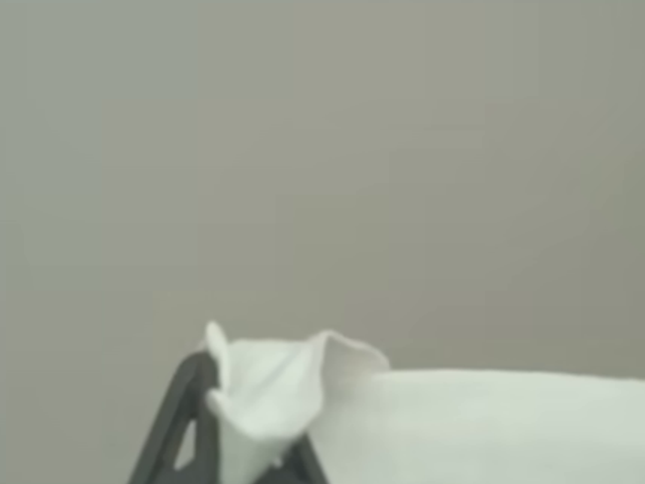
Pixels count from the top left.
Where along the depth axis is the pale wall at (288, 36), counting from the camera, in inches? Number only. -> 17.6
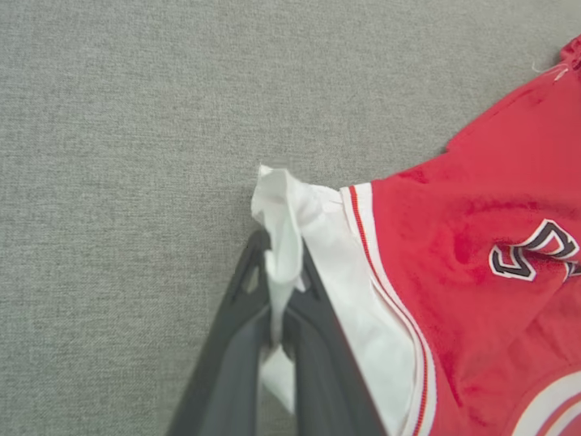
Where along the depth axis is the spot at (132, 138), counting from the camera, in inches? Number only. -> 7.7
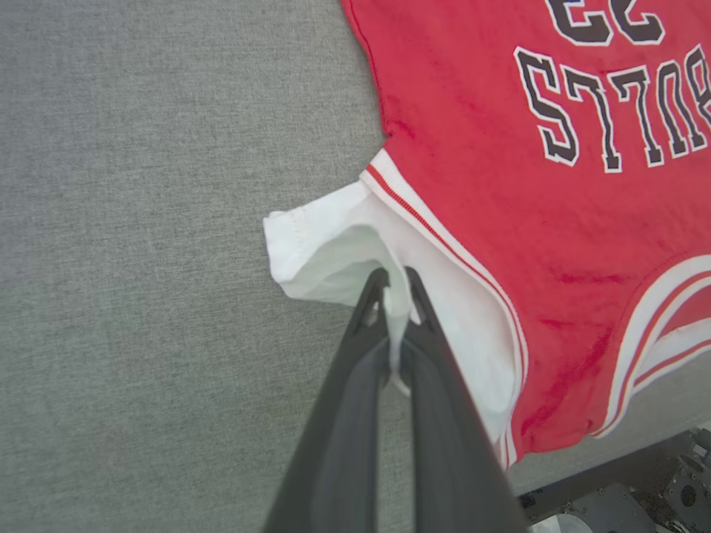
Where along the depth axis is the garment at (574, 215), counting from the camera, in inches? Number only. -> 7.2
